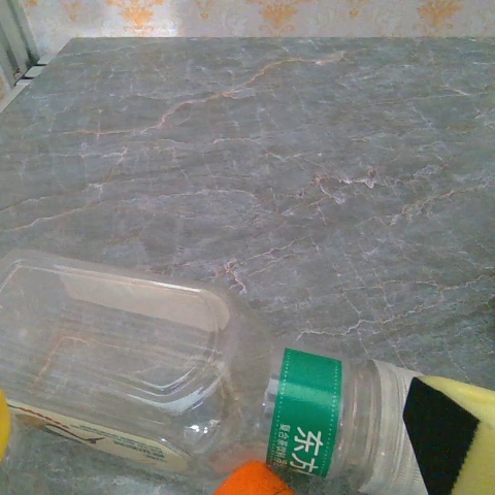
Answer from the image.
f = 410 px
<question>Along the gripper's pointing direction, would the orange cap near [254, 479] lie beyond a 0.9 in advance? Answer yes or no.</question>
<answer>No</answer>
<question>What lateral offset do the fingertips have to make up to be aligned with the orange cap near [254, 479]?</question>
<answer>My estimate is 1.5 cm to the right.</answer>
